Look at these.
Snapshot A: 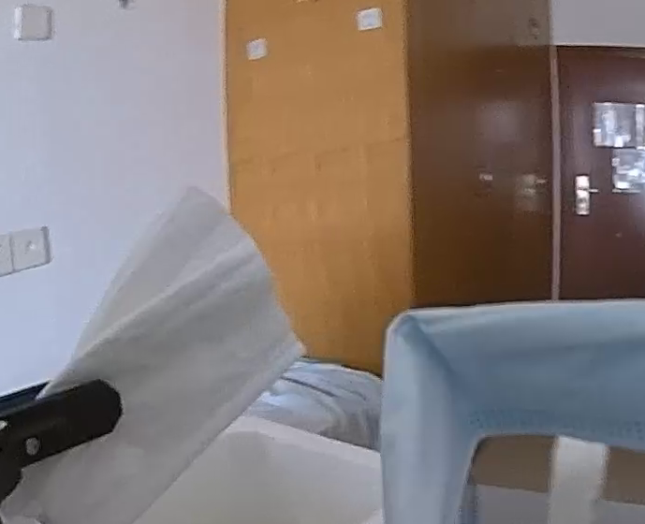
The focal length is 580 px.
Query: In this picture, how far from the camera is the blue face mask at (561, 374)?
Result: Approx. 0.12 metres.
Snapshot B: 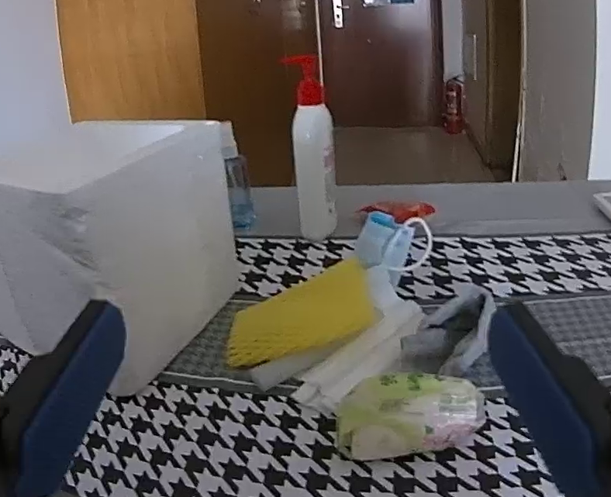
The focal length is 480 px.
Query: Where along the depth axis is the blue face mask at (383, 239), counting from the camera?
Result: Approx. 0.36 metres.
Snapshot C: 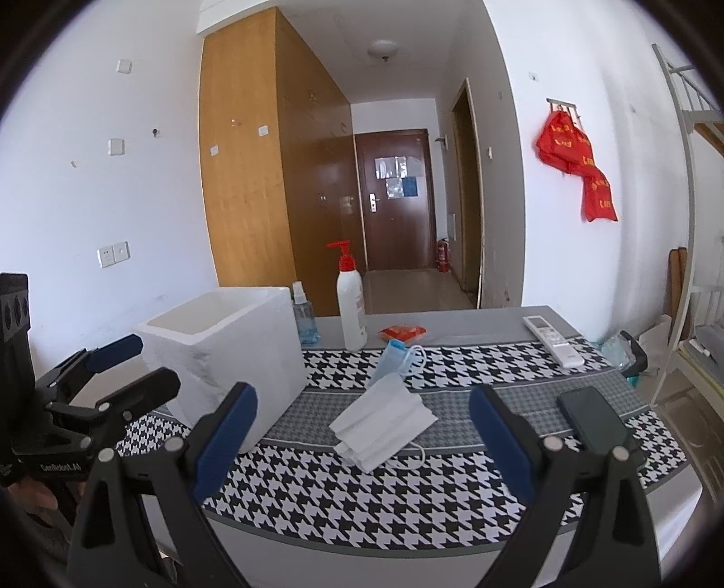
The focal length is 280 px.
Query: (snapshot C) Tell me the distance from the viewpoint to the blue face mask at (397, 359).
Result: Approx. 0.34 metres.
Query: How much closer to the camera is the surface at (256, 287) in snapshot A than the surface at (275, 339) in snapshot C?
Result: 0.14 metres.
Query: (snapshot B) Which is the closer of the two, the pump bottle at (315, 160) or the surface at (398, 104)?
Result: The pump bottle at (315, 160).
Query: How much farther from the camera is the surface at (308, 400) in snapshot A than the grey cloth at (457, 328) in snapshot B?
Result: 1.13 metres.
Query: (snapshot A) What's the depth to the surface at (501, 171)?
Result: Approx. 2.30 metres.
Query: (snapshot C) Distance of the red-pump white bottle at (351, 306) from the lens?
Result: Approx. 0.48 metres.
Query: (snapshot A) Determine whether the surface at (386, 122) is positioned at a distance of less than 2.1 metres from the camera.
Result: Yes.
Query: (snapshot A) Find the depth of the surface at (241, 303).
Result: Approx. 0.20 metres.
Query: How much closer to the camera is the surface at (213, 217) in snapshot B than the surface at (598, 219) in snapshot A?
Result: 3.09 metres.
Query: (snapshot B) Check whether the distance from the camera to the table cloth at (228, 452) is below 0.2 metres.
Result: No.
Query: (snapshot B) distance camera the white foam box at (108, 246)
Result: Approx. 0.28 metres.
